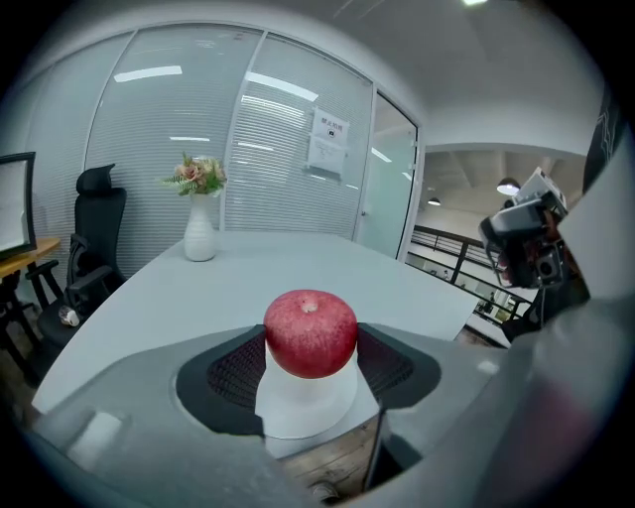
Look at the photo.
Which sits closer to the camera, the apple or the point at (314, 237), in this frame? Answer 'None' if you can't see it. apple
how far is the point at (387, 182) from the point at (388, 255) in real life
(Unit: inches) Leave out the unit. 38.8
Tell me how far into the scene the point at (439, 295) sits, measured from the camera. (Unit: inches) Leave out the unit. 14.9
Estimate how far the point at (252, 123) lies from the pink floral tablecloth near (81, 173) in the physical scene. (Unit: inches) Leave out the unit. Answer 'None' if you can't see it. None
